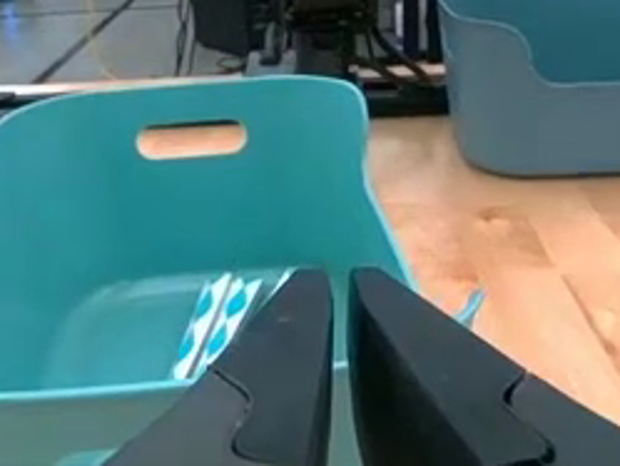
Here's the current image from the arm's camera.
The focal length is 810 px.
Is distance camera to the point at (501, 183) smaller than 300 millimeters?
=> No
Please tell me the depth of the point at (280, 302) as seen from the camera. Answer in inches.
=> 3.7 inches
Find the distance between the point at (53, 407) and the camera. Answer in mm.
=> 194 millimeters
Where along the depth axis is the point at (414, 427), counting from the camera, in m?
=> 0.079 meters
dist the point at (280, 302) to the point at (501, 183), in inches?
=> 20.9 inches
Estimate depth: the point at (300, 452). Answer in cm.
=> 6.3 centimeters
